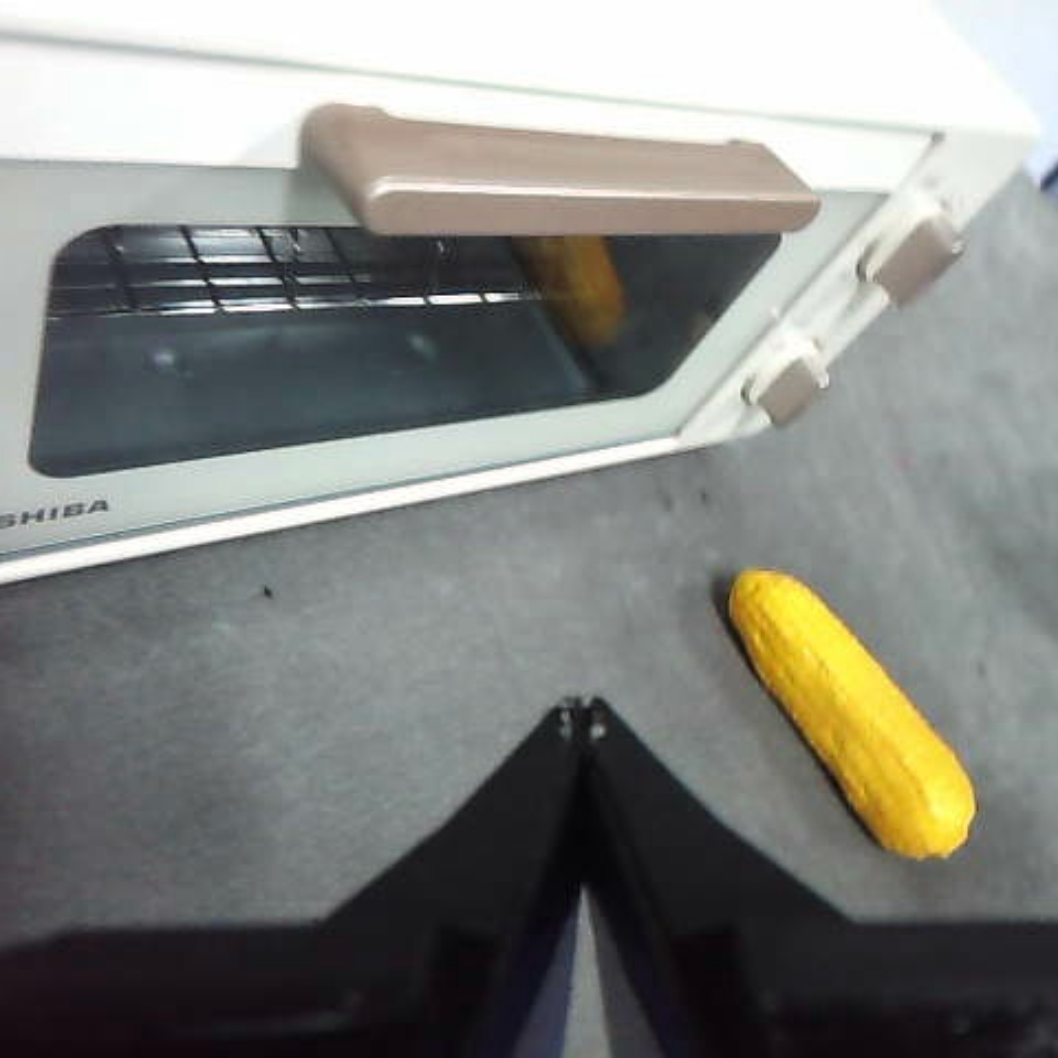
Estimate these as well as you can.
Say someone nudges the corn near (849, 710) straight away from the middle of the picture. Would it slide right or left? Right
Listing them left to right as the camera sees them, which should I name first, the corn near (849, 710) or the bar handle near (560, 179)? The bar handle
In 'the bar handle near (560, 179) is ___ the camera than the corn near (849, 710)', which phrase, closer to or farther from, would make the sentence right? Closer to
